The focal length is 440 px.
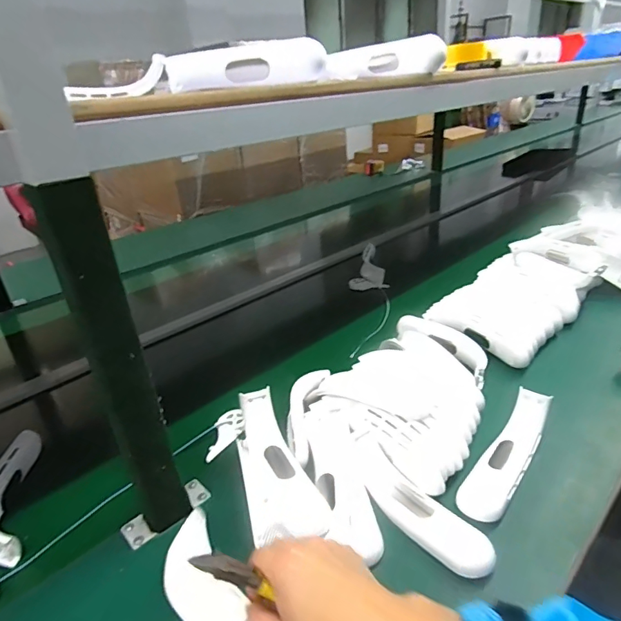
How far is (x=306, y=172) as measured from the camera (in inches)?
98.19

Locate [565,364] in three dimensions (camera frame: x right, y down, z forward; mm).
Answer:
(430, 92, 751)

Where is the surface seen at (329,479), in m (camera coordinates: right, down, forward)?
(0.023, 0.203, 0.533)

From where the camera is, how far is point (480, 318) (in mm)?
833

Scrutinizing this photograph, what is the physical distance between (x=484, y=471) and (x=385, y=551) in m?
0.157

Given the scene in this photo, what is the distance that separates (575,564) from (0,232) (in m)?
1.412

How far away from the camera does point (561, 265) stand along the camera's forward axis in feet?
3.171

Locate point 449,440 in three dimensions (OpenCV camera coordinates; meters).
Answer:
(0.173, 0.163, 0.555)

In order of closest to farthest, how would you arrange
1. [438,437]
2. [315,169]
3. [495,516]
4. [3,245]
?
[495,516], [438,437], [3,245], [315,169]

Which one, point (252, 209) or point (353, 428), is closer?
point (353, 428)

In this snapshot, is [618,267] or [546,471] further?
[618,267]

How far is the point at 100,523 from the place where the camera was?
0.546m

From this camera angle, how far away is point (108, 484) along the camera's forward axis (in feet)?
1.962

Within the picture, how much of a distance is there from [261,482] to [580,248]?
2.764 ft

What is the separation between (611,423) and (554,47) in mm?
842

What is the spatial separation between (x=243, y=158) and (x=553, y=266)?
1.547m

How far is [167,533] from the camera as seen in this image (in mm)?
512

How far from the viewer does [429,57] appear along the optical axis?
0.687 metres

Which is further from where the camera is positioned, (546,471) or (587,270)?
(587,270)

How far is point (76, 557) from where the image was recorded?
1.668 feet

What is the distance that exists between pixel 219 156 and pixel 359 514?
6.089ft

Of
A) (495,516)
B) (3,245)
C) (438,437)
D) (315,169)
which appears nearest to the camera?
(495,516)

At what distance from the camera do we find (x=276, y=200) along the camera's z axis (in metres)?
2.358
